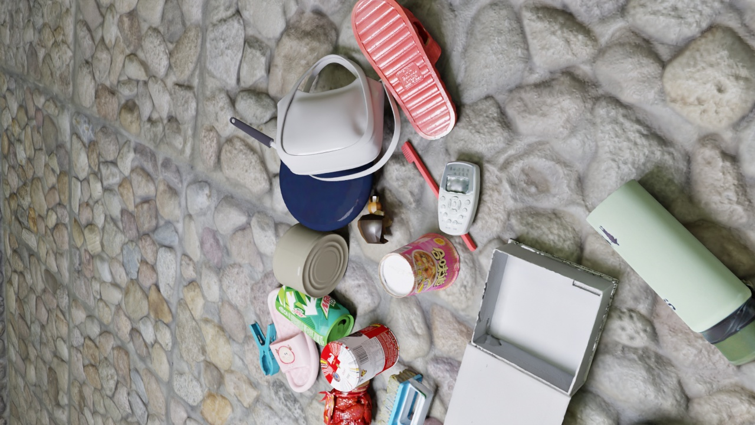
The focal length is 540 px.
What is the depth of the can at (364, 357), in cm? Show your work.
Opposite edges: (324, 376), (394, 335)
Real span ≈ 14.3 cm
Apparent span = √((394 - 324)² + (376 - 335)²) = 81 px
Distance = focal length × real span / apparent span = 540 × 14.3 / 81 = 95.3 cm
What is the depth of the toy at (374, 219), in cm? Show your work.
Opposite edges: (375, 195), (375, 244)
Real span ≈ 8.4 cm
Apparent span = 244 - 195 = 49 px
Distance = focal length × real span / apparent span = 540 × 8.4 / 49 = 92.6 cm
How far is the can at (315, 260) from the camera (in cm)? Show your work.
Opposite edges: (274, 250), (346, 270)
Real span ≈ 13.7 cm
Apparent span = √((346 - 274)² + (270 - 250)²) = 75 px
Distance = focal length × real span / apparent span = 540 × 13.7 / 75 = 98.6 cm
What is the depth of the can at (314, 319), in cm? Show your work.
Opposite edges: (281, 286), (344, 336)
Real span ≈ 15.6 cm
Apparent span = √((344 - 281)² + (336 - 286)²) = 80 px
Distance = focal length × real span / apparent span = 540 × 15.6 / 80 = 105.3 cm
